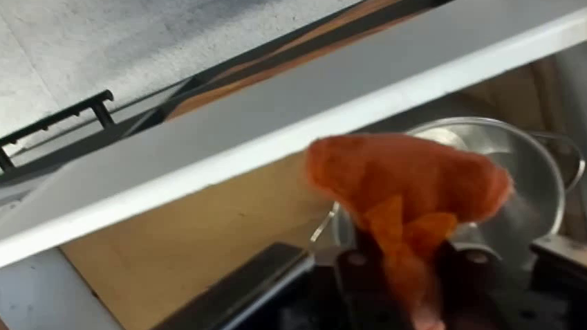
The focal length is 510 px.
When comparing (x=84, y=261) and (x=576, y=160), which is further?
(x=84, y=261)

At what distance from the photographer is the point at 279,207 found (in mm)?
324

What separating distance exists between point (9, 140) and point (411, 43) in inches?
23.37

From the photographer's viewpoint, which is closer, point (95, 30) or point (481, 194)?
point (481, 194)

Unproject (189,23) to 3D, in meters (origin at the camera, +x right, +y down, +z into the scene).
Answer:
(-0.153, -0.209, 0.761)

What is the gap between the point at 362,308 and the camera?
0.319 feet

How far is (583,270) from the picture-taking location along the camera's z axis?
11.4 cm

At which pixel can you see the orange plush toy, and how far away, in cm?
(411,173), 14.3 cm

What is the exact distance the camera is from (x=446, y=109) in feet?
0.889

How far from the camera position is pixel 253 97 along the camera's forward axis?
342 mm

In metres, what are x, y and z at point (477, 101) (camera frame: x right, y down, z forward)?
(0.103, -0.036, 0.283)

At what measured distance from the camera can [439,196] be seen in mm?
140

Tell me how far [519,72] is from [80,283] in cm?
31.2

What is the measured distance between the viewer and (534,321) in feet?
0.306

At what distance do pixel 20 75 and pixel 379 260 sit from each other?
2.735 ft

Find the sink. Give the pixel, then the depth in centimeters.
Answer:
(211, 173), 24.1 centimeters

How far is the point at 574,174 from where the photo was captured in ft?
0.921

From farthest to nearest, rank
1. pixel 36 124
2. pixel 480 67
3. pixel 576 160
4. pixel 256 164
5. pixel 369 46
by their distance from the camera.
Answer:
pixel 36 124 → pixel 369 46 → pixel 576 160 → pixel 256 164 → pixel 480 67

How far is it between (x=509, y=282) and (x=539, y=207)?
15.7cm
